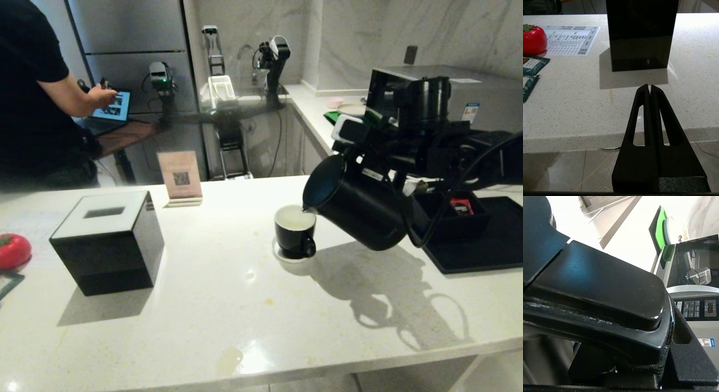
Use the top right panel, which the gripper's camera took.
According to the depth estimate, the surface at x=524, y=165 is one hundred nineteen centimetres from the camera.
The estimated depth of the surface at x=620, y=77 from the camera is forty centimetres.
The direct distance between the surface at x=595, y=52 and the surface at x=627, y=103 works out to twenty-two centimetres.
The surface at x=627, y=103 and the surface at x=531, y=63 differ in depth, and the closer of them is the surface at x=627, y=103.
